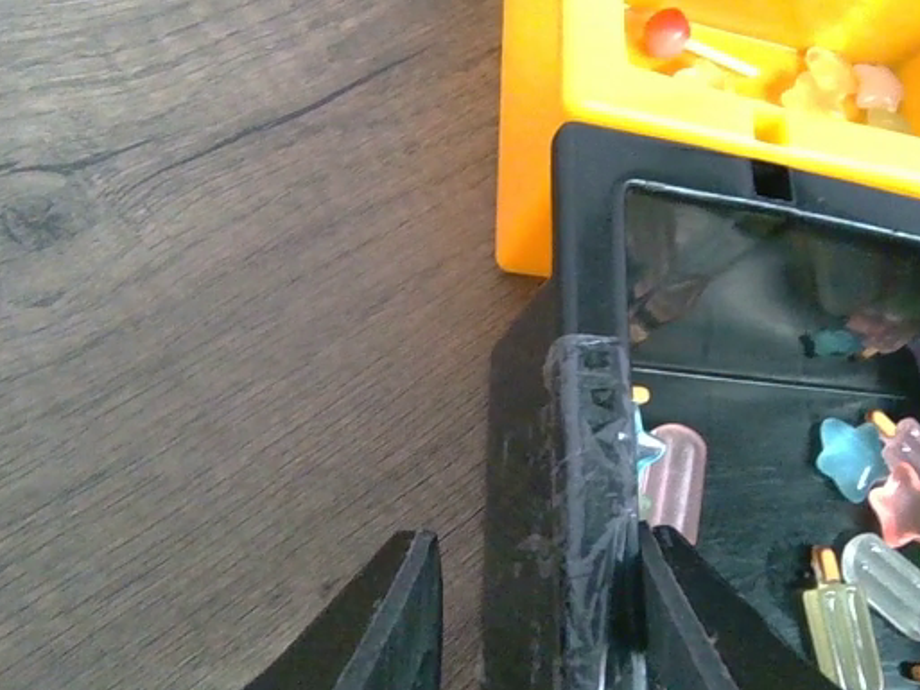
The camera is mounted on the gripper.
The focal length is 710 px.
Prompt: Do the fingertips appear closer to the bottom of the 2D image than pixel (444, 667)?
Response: no

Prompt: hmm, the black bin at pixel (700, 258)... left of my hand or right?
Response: right

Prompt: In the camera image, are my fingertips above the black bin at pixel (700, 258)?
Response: no

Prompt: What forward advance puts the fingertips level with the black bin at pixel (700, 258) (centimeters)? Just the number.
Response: 4.4

